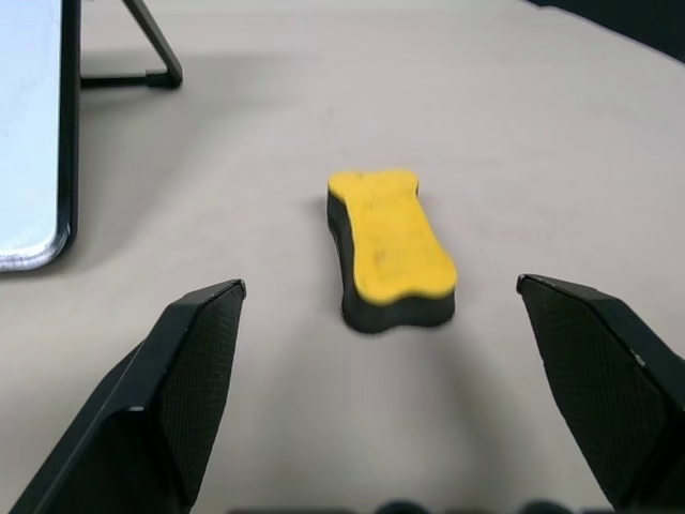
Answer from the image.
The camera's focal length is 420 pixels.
**Question:** Answer this for the image: the surface at [407, 185] closer to the camera than the eraser at [392, 245]? Write 1 for yes and 0 for no.
**Answer:** 0

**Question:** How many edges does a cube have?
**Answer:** Twelve edges.

**Question:** Quick one: depth of the surface at [469, 232] (m)? Tell me briefly.
**Answer:** About 0.178 m.

**Question:** Which is the more distant of the surface at [204, 427] and the surface at [243, 236]? Answer in a sentence.
**Answer:** It's the surface at [243, 236].

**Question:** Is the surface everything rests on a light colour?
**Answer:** Yes, it is a pale off-white or beige.

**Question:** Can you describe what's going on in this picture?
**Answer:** A yellow and black eraser-like block with a pinched middle lies on a pale surface, between two open black gripper fingers. At the left edge is part of a whitish panel with a dark frame and a black stand or bracket behind it.

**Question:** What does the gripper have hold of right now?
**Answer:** Nothing; its fingers are open.

**Question:** Is the surface at [391, 334] nearer to the point the photo was taken from than the surface at [499, 457]? Write 1 for yes and 0 for no.
**Answer:** 0

